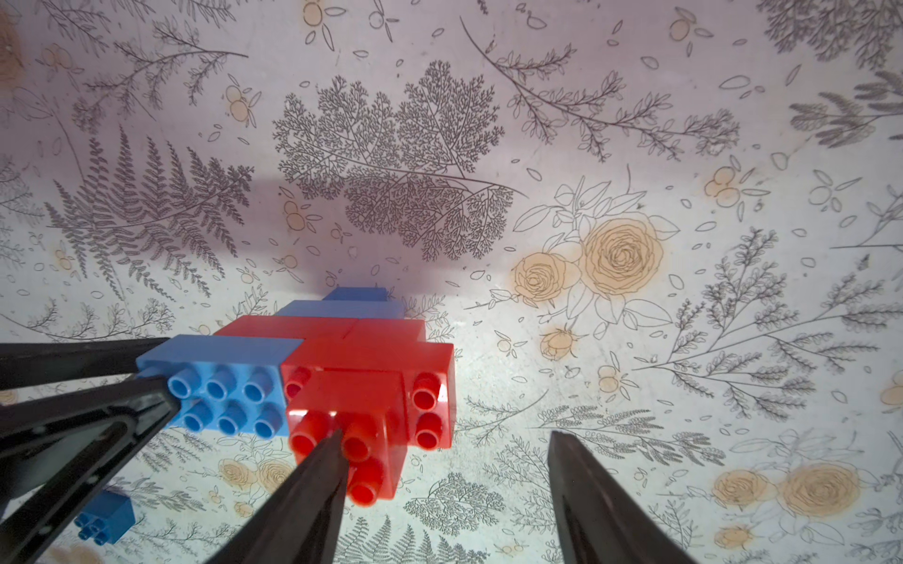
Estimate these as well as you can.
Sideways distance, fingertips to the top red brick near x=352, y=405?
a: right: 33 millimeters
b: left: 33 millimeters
b: left: 33 millimeters
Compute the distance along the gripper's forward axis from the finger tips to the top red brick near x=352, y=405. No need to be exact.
7 millimeters
